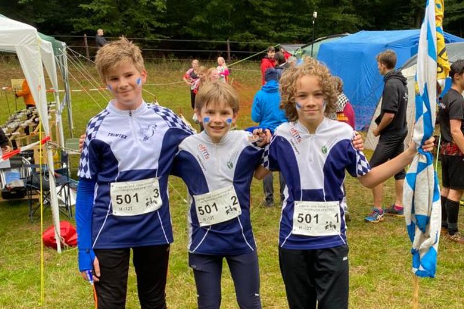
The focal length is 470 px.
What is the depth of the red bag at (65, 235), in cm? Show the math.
Edge pixels: (42, 234), (76, 234)
Physical size ≈ 34.3 cm
Size in pixels = 76 - 42 = 34 px
Distance = focal length × physical size / size in pixels = 470 × 34.3 / 34 = 474.1 cm
